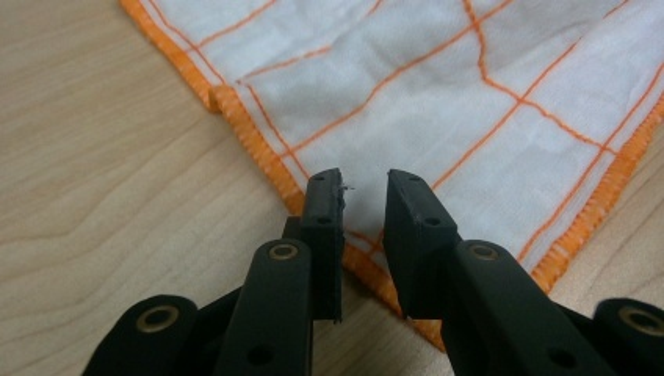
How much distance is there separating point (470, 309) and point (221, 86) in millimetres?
119

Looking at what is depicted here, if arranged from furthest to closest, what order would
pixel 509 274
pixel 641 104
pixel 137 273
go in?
pixel 641 104, pixel 137 273, pixel 509 274

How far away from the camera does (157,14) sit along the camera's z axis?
15.9cm

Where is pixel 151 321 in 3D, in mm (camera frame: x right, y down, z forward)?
(-32, 23, 59)

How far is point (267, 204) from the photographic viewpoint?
0.121 m

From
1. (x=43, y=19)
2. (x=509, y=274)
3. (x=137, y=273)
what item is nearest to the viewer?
(x=509, y=274)

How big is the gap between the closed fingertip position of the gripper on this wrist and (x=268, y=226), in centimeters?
3.2

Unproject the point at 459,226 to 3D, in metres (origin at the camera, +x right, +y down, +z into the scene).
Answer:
(0.044, 0.013, 0.117)

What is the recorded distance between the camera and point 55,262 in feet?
0.374

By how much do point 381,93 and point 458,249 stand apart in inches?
3.36

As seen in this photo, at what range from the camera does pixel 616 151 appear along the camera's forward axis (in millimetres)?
128

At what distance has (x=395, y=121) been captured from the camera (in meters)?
0.134

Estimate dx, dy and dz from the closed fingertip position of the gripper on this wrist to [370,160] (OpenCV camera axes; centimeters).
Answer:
(0.5, -1.8, 1.4)

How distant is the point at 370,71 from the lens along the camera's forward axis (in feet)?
0.471

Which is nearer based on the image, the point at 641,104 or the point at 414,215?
the point at 414,215

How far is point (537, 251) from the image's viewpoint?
113mm

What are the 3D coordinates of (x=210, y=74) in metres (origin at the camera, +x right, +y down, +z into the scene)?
(-0.052, -0.049, 0.144)

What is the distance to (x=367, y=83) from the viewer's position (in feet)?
0.463

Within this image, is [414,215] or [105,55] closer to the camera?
[414,215]

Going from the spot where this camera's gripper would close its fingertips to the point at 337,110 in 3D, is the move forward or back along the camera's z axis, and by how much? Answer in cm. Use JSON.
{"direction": "forward", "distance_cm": 2.3}

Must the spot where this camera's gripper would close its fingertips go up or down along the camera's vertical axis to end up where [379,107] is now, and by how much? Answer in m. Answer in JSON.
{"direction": "up", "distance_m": 0.040}

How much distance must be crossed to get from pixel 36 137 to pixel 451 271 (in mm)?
160

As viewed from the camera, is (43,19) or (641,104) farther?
(43,19)

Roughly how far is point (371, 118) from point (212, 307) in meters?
0.095

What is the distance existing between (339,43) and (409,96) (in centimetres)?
4.1

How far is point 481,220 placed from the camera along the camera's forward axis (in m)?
0.118
